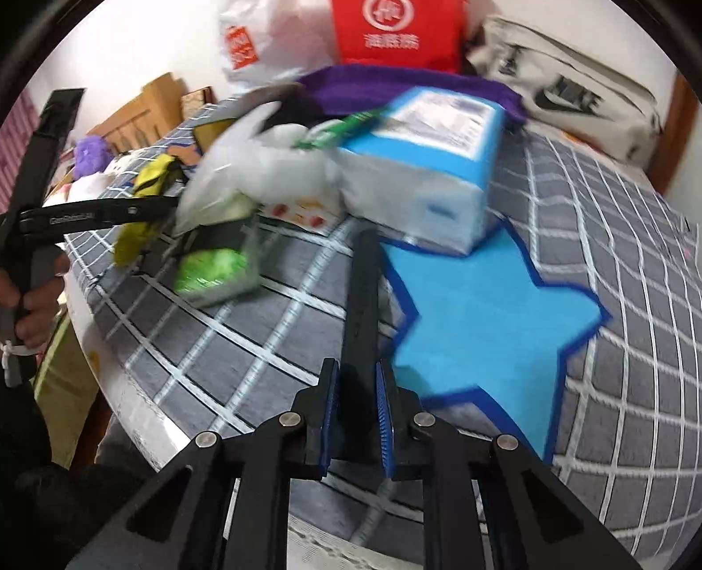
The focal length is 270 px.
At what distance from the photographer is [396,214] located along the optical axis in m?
0.164

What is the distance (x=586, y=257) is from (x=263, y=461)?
0.209 meters

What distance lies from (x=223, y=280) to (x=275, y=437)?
0.352 feet

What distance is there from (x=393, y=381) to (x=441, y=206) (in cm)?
9.8

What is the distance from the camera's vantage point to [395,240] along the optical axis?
16.9 cm

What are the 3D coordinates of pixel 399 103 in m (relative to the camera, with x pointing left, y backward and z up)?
(-0.038, -0.181, 0.146)

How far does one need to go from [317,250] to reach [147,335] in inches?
5.31

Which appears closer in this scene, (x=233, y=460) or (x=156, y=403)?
(x=233, y=460)

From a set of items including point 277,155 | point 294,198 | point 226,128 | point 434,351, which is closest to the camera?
point 434,351

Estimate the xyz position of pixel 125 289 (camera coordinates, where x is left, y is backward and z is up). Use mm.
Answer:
(195, -176, -1)

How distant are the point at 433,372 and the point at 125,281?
25.3cm

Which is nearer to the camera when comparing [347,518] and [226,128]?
[347,518]

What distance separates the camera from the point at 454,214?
14.0 centimetres

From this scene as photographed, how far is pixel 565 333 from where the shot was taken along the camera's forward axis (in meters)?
0.112

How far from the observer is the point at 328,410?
8.1 centimetres

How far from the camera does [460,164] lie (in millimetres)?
126

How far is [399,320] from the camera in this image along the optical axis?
0.454ft

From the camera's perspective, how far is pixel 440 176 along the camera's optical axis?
126mm

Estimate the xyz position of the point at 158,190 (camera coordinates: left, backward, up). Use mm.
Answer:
(168, -184, 84)

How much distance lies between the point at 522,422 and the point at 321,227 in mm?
165

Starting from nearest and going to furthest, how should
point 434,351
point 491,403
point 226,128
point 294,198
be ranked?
point 491,403
point 434,351
point 294,198
point 226,128

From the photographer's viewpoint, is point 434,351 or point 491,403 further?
point 434,351

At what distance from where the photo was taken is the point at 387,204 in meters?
0.162
